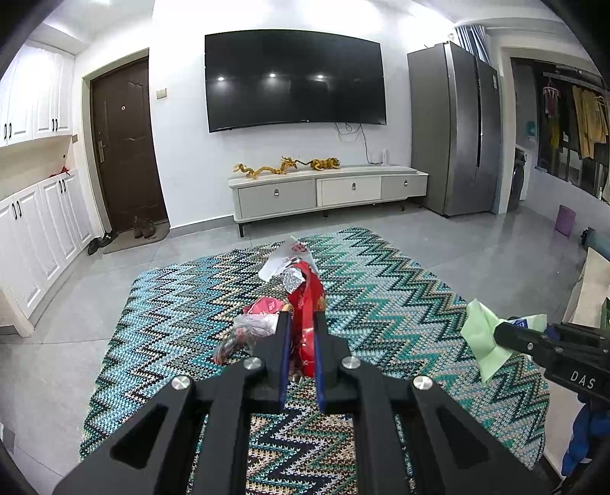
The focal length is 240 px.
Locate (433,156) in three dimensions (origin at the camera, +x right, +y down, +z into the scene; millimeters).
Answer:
(1262, -964, 1847)

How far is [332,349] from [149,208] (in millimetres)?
2721

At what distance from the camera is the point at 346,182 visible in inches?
70.92

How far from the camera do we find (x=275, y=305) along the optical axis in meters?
0.33

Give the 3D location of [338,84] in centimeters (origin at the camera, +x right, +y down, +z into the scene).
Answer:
(30.7, -145.3, 156.9)

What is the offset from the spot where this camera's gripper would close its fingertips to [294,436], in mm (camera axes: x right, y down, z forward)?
(-8, 145, 52)

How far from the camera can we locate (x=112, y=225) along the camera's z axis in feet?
6.81

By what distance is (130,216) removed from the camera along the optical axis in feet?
6.92

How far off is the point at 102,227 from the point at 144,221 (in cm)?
64.8

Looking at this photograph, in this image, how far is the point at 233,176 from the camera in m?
1.73

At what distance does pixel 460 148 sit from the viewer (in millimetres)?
1576

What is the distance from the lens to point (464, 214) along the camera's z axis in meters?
1.98

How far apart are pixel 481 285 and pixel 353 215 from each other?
4.031 ft

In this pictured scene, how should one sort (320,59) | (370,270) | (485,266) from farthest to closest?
(320,59) → (485,266) → (370,270)

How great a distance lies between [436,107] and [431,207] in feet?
3.34

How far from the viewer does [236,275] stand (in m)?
0.45

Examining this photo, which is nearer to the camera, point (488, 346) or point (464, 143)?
point (488, 346)

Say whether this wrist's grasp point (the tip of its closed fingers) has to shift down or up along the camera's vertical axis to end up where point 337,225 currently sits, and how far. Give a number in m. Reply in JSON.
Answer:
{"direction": "up", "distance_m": 0.275}

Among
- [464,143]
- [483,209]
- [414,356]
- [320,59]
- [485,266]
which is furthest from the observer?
[483,209]

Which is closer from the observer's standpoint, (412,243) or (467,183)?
(412,243)

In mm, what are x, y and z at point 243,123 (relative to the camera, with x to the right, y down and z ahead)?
(-445, -1018, 1548)

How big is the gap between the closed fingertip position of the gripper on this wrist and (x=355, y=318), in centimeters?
21.8

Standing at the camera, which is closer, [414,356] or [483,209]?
[414,356]

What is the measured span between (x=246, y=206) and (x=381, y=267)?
1386mm

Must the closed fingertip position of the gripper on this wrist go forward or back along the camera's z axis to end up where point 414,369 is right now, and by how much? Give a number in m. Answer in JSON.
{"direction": "forward", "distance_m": 0.105}

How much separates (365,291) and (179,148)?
1.82 meters

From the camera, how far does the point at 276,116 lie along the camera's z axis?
1594 millimetres
